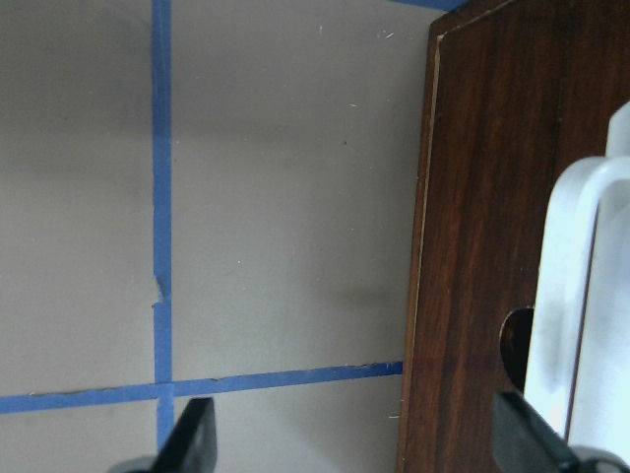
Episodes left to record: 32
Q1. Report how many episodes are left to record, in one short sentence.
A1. There are 32 episodes left to record.

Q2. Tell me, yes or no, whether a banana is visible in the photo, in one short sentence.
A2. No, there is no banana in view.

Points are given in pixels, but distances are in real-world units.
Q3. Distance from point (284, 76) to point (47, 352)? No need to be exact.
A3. 8 inches

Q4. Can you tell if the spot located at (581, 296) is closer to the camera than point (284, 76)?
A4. Yes

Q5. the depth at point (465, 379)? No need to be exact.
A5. 10 inches

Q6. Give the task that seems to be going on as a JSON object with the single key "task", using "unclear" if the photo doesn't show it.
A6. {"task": "unclear"}

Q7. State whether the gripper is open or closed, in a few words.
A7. The gripper is open.

